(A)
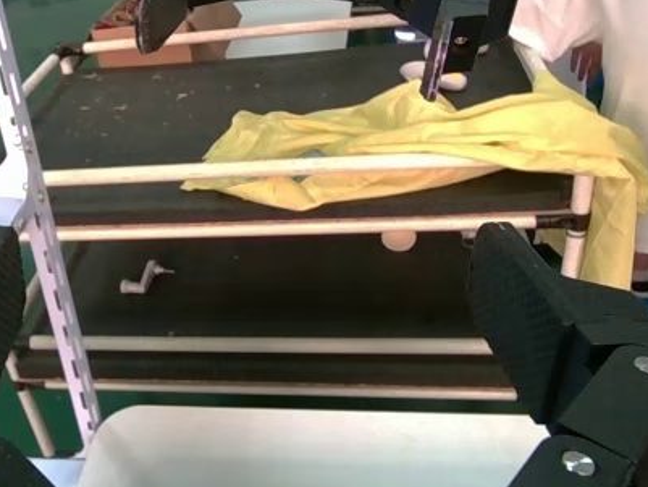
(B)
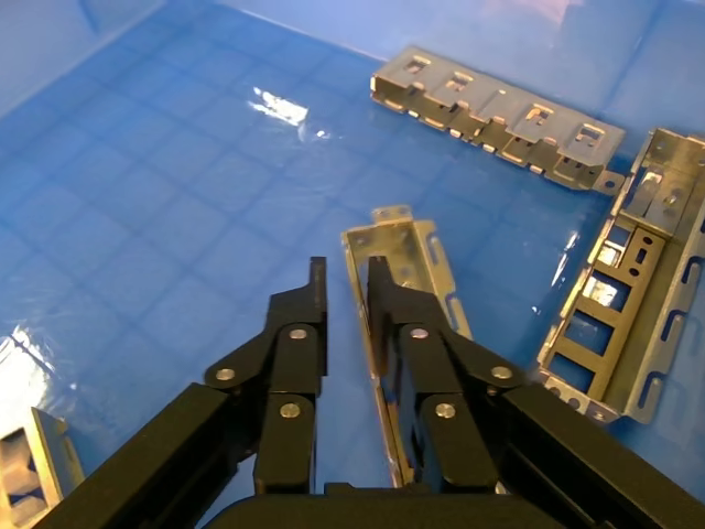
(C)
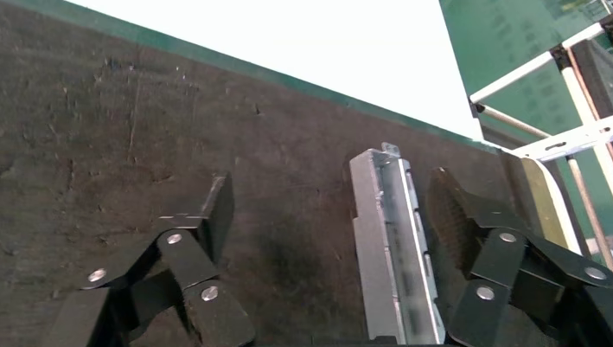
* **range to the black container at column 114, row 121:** 0.16 m
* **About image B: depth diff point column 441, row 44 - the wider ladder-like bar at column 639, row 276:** 0.06 m
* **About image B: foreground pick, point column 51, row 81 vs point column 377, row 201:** Point column 377, row 201
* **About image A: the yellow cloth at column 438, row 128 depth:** 1.18 m
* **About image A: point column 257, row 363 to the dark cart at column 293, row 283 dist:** 0.23 m
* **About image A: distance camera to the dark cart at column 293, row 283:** 1.57 m
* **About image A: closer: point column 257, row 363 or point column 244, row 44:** Point column 257, row 363
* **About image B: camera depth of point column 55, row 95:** 0.26 m
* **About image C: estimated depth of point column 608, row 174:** 0.81 m
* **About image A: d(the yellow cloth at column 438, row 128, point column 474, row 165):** 0.09 m
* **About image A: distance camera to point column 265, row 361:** 1.41 m
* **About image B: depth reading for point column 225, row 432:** 0.10 m
